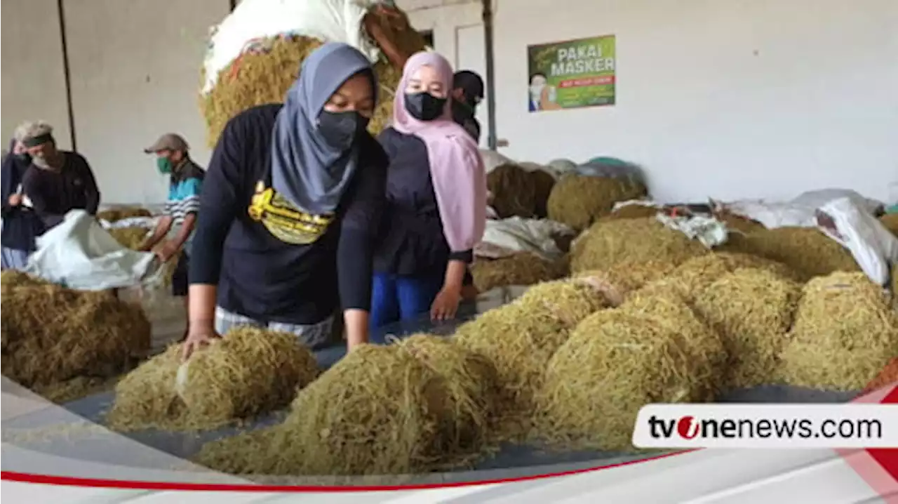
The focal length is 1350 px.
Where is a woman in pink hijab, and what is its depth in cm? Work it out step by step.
Position in the image: (427, 201)
Edges: (417, 316), (433, 52)
Apparent size = sqrt((433 - 417)**2 + (316 - 52)**2) = 264 px
True size ~ 82.2 cm
Distance = focal length * true size / apparent size = 1350 * 82.2 / 264 = 420.3 cm
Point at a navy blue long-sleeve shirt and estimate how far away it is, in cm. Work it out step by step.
Position in the image: (258, 244)
Edges: (209, 163), (367, 309)
Apparent size = sqrt((367 - 209)**2 + (309 - 163)**2) = 215 px
True size ~ 59.4 cm
Distance = focal length * true size / apparent size = 1350 * 59.4 / 215 = 373.0 cm
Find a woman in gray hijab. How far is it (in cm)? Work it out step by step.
Position in the image: (292, 210)
Edges: (257, 326), (346, 45)
Apparent size = sqrt((346 - 257)**2 + (326 - 45)**2) = 295 px
True size ~ 80.2 cm
Distance = focal length * true size / apparent size = 1350 * 80.2 / 295 = 367.0 cm
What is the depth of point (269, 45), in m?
4.051
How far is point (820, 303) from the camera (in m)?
4.271
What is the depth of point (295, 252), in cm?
373.6
